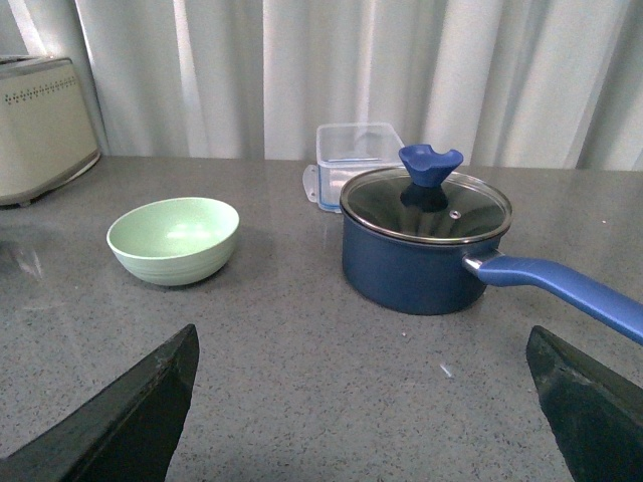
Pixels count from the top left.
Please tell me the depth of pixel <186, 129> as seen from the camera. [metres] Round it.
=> 0.76 m
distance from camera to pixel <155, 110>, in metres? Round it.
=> 0.76 m
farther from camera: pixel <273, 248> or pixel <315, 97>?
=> pixel <315, 97>
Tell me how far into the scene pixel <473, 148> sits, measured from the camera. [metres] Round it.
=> 0.76 m
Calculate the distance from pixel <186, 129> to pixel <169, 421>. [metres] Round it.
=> 0.76 m
